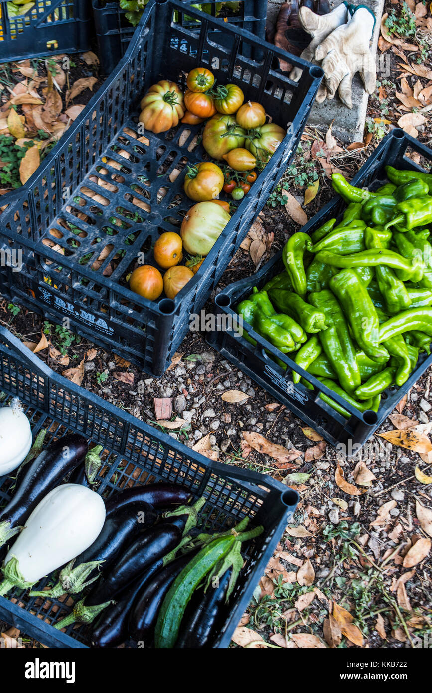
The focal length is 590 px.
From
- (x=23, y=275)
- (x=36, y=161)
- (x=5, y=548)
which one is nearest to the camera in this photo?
(x=5, y=548)

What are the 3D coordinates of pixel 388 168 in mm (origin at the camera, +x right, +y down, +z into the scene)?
(1102, -1135, 3789)

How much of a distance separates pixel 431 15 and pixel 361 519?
13.4ft

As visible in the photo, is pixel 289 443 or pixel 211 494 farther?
pixel 289 443

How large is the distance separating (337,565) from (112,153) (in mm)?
2680

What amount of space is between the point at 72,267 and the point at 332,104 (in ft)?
7.91

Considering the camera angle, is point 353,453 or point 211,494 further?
point 353,453

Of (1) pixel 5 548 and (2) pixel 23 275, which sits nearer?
(1) pixel 5 548

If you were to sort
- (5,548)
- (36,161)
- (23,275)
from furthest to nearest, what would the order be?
(36,161) > (23,275) > (5,548)

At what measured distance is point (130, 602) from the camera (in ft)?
7.88

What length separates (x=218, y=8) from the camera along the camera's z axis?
387cm

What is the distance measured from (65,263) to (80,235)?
781 millimetres

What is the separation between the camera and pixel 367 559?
3.00 m

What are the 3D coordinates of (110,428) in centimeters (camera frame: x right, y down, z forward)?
(-49, 38, 274)

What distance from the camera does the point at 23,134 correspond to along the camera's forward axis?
148 inches

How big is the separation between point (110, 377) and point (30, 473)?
85 cm

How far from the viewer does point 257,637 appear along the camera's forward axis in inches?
109

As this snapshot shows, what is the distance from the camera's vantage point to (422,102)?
4500mm

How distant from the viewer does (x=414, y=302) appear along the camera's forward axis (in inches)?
127

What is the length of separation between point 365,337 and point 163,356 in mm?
1054

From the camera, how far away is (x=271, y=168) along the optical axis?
3248 mm

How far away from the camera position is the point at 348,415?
9.93ft

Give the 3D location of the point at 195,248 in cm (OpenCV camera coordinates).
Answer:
(-12, -55, 330)
